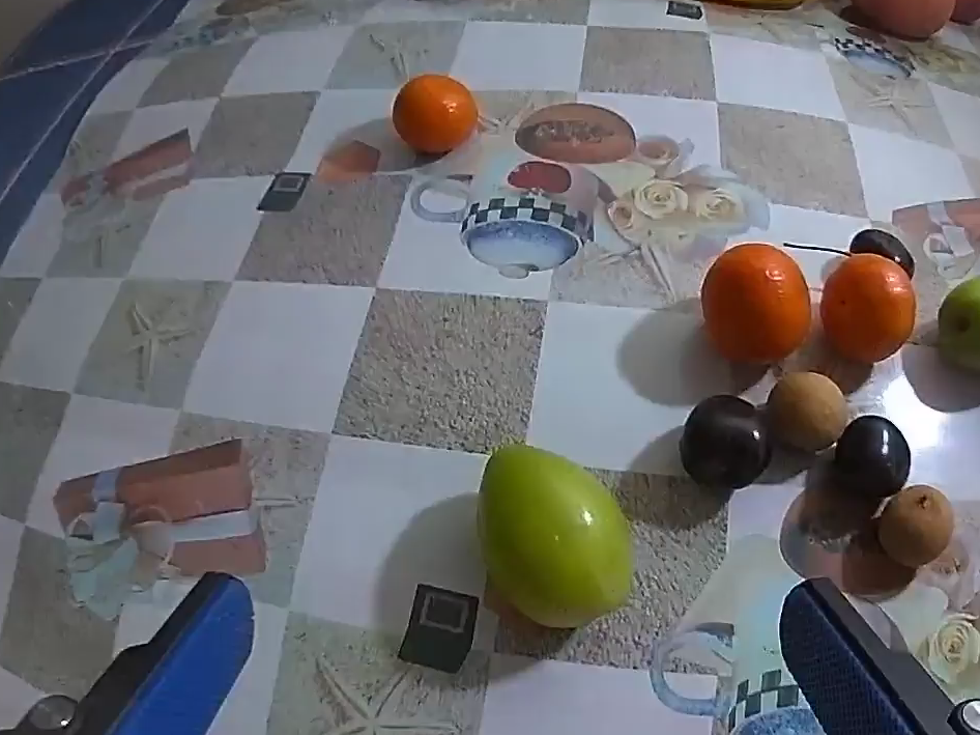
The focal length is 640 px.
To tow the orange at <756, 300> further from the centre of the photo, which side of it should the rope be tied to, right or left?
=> Right
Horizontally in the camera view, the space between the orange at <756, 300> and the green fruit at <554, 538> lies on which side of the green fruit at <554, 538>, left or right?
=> Right
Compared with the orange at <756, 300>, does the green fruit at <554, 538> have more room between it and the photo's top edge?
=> Yes
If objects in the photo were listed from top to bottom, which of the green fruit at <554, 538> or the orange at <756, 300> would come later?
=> The green fruit
